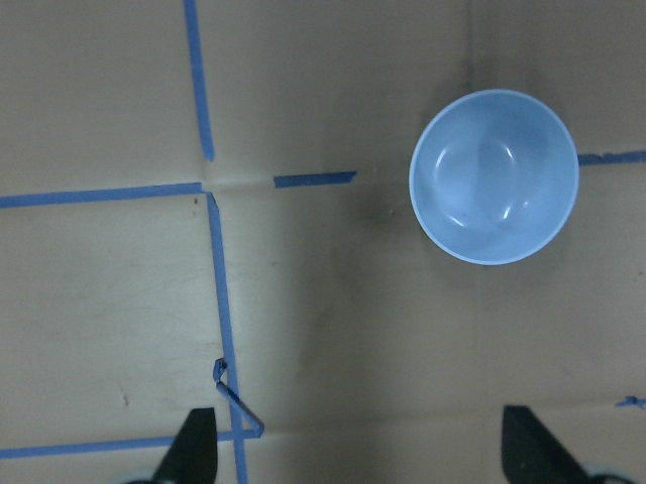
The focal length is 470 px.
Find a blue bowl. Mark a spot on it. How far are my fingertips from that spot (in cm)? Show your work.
Where the fingertips would meet: pixel (361, 411), depth: about 16.0 cm
Blue bowl: pixel (494, 176), depth: about 40.8 cm
Forward = object depth - fingertip depth = 40.8 - 16.0 = 24.8 cm
Right of the fingertips: about 13.4 cm
Down from the fingertips: about -11.6 cm
Straight-line distance = sqrt(forward^2 + right^2 + down^2) = sqrt(24.8^2 + 13.4^2 + (-11.6)^2) = 30.5 cm
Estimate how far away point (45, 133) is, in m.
0.396
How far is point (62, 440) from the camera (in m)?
0.441
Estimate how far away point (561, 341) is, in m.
0.444
